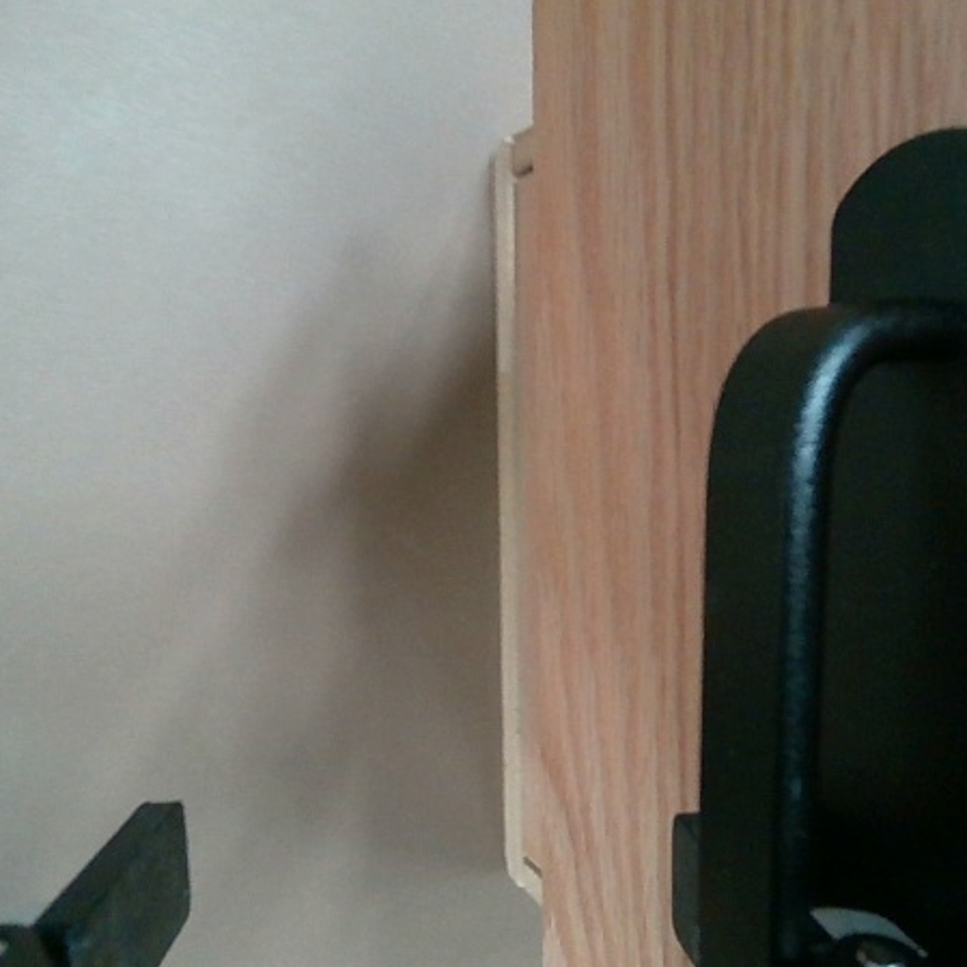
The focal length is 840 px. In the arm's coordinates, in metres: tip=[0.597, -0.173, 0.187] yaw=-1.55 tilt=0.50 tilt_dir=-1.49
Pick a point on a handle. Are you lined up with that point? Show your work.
Handle: pixel (808, 621)
Where the gripper would land: (226, 586)
Offset right in the picture ≈ 0.013 m
Offset up in the picture ≈ 0.048 m, ignoring height (the point only appears below the landing spot because of the viewpoint)
Picture right, in the arm's axes = (cos(yaw), sin(yaw)) = (cos(-1.55), sin(-1.55)) = (0.021, -1.000)
Picture up, in the arm's axes = (-sin(yaw), cos(yaw)) = (1.000, 0.021)
Move = offset right * picture right + offset up * picture up = 0.013 * (0.021, -1.000) + 0.048 * (1.000, 0.021) = (0.048, -0.012) m
Target = tip + move = (0.597, -0.173) + (0.048, -0.012) = (0.645, -0.185) m
Length of the move = sqrt(0.048^2 + (-0.012)^2) = 0.049 m
Lined up (within 0.02 m)? 0.049 >= 0.02, so no
